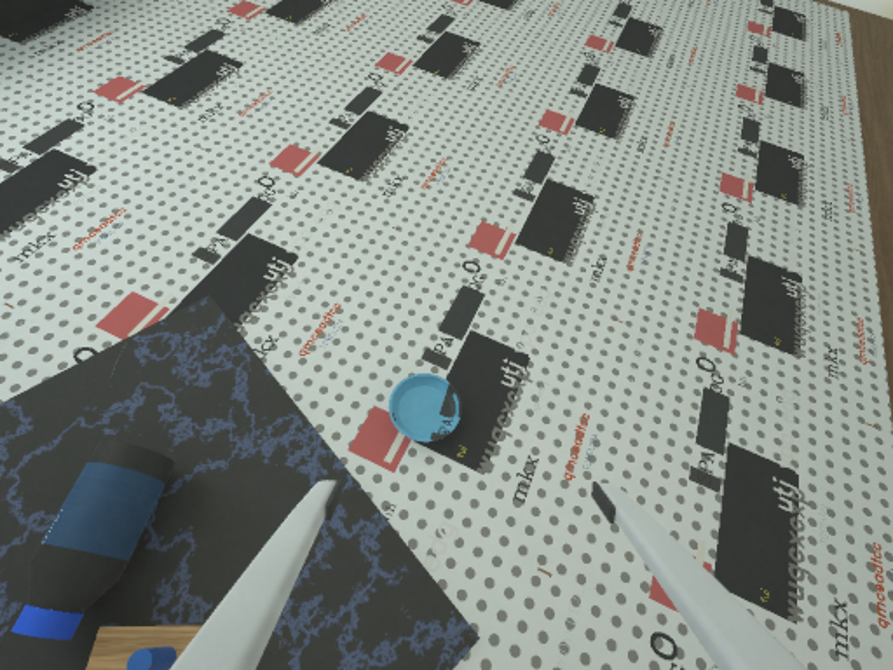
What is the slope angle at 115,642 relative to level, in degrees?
0 deg
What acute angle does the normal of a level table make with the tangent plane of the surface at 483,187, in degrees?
90 deg
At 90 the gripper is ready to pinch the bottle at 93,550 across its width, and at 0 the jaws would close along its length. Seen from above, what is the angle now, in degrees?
81 deg
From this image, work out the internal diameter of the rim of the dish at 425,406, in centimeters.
6 cm
